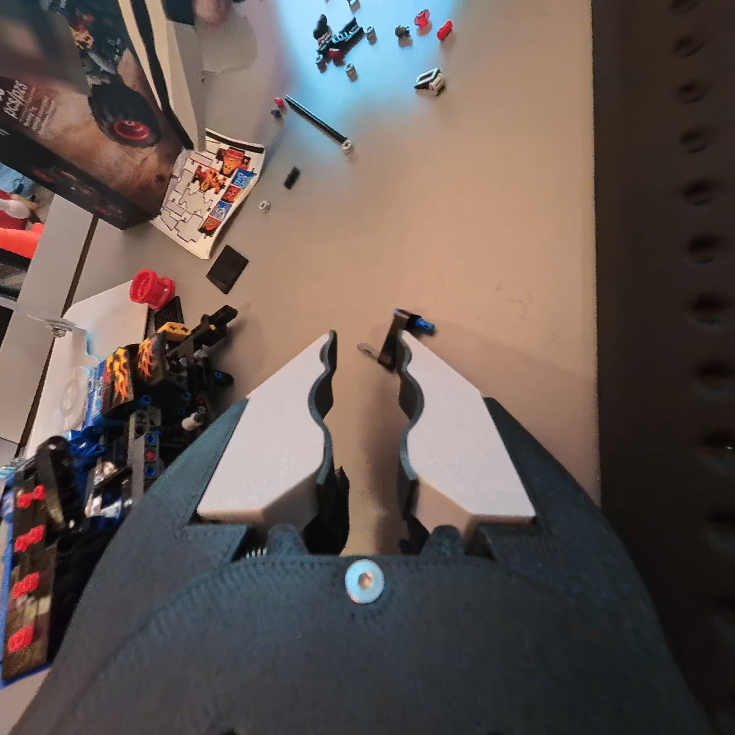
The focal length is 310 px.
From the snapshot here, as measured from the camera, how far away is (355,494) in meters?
0.159

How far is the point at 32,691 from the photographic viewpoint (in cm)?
23.5

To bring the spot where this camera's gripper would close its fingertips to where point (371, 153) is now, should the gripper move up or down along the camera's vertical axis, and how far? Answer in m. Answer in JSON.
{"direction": "up", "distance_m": 0.128}

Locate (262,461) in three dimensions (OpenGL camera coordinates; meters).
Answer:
(-0.025, -0.022, -0.074)

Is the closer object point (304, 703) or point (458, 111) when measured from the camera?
point (304, 703)

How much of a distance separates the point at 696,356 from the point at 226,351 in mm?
245

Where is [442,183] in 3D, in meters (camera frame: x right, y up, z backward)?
(0.043, 0.106, -0.178)

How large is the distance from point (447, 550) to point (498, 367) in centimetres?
10.4

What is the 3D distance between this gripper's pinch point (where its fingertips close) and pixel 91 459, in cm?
15.7

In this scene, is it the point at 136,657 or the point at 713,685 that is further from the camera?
the point at 713,685

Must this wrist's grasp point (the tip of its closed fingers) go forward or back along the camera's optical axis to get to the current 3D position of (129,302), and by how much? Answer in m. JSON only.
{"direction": "forward", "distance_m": 0.143}

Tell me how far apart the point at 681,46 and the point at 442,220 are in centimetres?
10.6

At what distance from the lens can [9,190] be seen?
3.072 meters

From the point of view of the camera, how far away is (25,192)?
2.983 meters

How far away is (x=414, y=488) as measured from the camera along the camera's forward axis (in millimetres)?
70

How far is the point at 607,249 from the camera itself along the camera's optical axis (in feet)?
0.419

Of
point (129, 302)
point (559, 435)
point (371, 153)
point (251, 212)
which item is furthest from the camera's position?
point (129, 302)

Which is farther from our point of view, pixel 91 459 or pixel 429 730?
pixel 91 459

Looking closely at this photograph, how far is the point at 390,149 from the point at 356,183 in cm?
2.9

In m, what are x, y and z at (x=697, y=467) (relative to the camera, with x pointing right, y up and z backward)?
(0.100, -0.030, -0.094)

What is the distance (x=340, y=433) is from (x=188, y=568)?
118mm

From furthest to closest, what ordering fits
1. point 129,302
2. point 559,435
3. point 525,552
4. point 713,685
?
point 129,302
point 559,435
point 713,685
point 525,552

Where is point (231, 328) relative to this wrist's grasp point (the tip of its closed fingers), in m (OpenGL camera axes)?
(-0.101, 0.013, -0.078)

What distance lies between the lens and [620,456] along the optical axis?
0.361 ft

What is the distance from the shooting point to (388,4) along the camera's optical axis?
23.2cm

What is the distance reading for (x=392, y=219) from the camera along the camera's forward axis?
18.8 cm

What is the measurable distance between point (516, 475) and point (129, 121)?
41.3 cm
